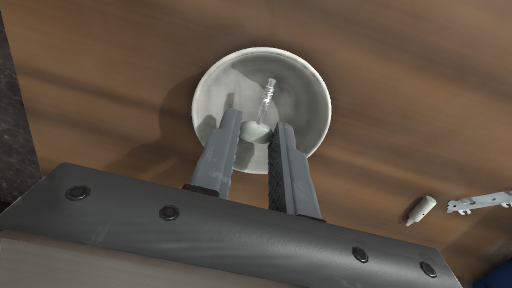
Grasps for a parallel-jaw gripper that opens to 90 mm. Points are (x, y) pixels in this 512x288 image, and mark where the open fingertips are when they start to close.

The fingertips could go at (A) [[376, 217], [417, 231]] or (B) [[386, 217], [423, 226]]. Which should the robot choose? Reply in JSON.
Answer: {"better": "B", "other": "slips"}

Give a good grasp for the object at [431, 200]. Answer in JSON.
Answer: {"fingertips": [[401, 206], [430, 214]]}

